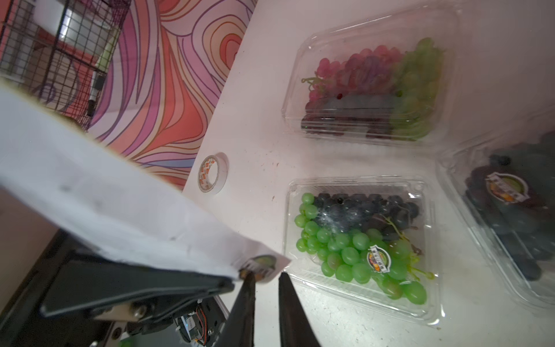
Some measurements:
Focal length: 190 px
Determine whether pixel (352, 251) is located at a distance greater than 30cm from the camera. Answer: Nope
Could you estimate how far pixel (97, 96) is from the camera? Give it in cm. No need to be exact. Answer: About 38cm from the camera.
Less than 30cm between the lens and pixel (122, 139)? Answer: Nope
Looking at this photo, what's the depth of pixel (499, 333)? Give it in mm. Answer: Estimated at 187mm.
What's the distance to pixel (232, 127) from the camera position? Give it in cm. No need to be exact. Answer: Roughly 52cm.
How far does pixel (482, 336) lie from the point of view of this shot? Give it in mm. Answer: About 193mm from the camera.
